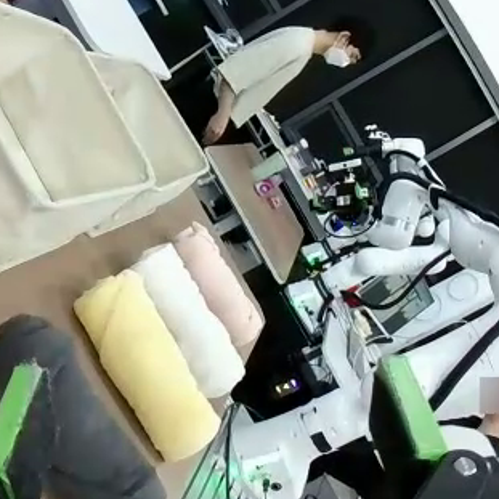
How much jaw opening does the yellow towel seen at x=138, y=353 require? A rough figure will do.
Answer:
~79 mm
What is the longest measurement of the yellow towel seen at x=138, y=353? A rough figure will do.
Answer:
~210 mm
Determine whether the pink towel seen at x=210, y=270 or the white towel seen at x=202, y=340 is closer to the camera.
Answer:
The white towel
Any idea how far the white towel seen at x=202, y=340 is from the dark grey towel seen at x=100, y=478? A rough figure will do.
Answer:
~318 mm
